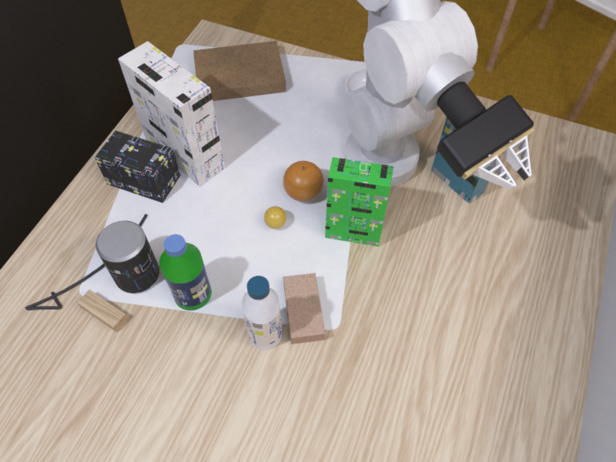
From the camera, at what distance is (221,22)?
2.491 metres

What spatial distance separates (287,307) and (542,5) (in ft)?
7.475

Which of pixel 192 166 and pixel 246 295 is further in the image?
pixel 192 166

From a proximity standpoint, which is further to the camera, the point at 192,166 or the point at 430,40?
the point at 192,166

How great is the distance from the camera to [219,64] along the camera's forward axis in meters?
1.197

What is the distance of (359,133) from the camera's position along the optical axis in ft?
3.266

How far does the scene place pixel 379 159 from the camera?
1037mm

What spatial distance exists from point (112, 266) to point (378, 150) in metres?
0.486

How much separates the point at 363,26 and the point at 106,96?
4.492 ft

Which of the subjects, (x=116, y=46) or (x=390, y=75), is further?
(x=116, y=46)

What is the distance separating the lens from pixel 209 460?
80.0cm

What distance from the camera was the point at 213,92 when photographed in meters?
1.161

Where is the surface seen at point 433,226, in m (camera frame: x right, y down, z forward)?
(0.220, -0.007, 1.014)

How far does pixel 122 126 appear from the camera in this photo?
114.1cm

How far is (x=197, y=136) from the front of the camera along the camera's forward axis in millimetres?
965

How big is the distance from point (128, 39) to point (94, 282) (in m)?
0.783

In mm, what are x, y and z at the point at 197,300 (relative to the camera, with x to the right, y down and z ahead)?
(-173, 109, 903)
